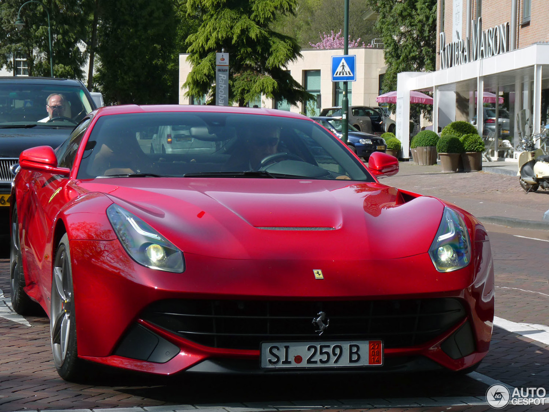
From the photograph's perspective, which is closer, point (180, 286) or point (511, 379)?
point (180, 286)

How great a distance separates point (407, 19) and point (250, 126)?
152 ft

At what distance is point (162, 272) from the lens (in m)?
3.31

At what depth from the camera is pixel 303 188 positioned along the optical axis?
14.1ft

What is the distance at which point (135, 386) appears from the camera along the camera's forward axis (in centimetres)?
379

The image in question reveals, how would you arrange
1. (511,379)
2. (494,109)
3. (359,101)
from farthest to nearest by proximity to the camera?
(359,101), (494,109), (511,379)

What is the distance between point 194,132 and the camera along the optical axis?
481 cm

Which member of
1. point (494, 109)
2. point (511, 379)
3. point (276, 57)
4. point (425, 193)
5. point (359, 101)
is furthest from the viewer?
point (359, 101)

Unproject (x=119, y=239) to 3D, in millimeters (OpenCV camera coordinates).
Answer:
(-657, 142, 3467)

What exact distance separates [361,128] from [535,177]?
25624 mm

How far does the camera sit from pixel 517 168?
22797mm

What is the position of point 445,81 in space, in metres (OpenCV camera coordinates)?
(5.99, -4.35, 28.64)

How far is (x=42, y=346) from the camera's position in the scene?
4.71 meters

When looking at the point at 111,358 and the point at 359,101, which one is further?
the point at 359,101

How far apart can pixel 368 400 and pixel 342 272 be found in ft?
2.21

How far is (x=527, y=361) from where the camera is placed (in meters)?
4.50

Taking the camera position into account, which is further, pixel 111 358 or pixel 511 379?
pixel 511 379

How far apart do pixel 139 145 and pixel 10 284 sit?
2.86 m

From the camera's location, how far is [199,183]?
423 centimetres

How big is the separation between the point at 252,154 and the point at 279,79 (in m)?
40.8

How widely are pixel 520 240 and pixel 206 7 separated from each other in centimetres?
3626

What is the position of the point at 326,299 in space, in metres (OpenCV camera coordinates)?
(0.21, 0.38, 3.29)

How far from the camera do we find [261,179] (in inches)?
175
